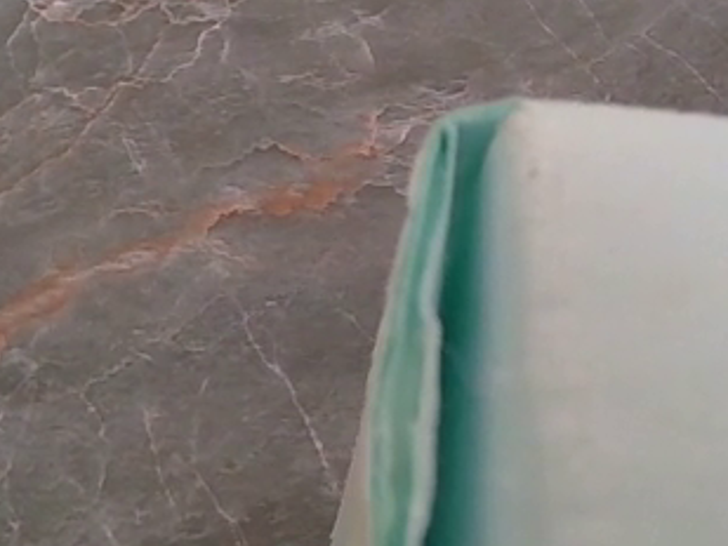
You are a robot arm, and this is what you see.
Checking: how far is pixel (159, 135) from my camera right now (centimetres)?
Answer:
14.9 cm
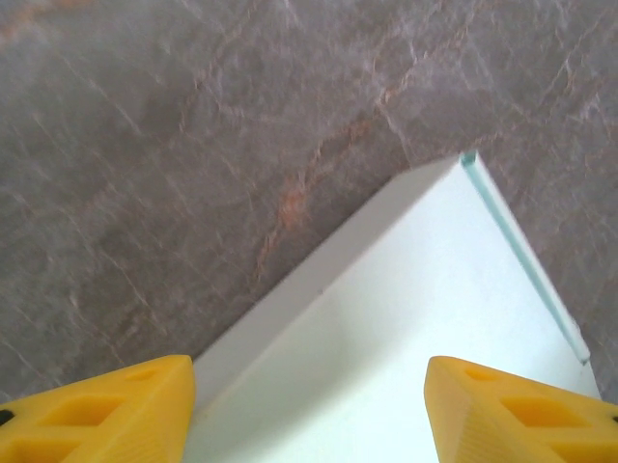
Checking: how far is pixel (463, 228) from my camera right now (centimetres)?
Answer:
12.7 cm
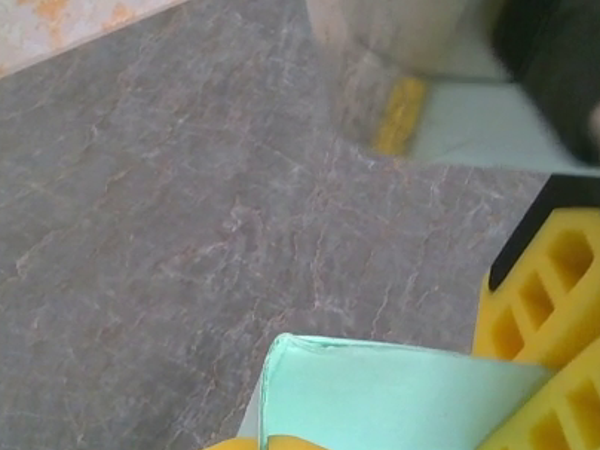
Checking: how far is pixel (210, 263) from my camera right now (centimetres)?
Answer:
36.9 cm
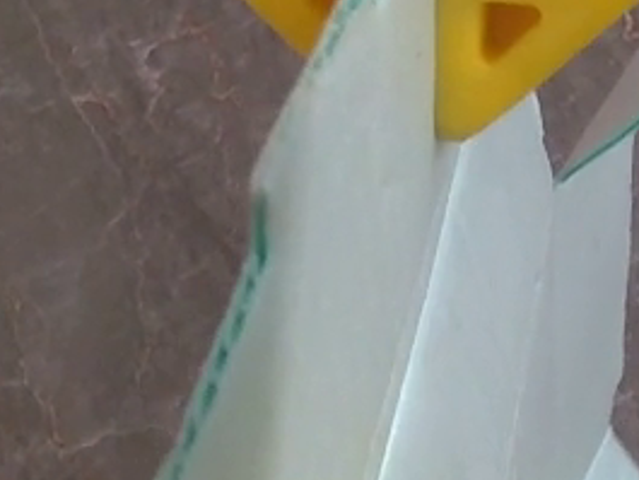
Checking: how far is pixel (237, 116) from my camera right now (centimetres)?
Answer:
37.9 cm
